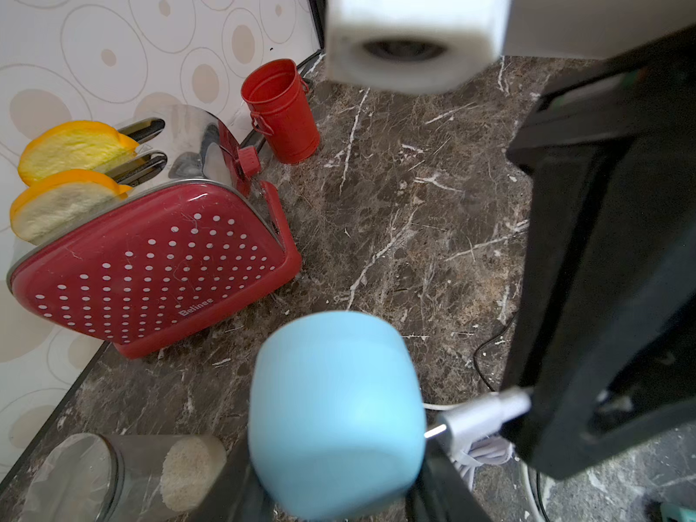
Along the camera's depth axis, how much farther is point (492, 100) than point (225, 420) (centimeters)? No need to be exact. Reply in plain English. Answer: It's 14 centimetres farther away.
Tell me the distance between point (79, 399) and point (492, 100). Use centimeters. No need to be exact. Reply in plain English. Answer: They're about 75 centimetres apart.
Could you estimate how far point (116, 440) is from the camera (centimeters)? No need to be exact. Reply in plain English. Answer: I'd say 22 centimetres.
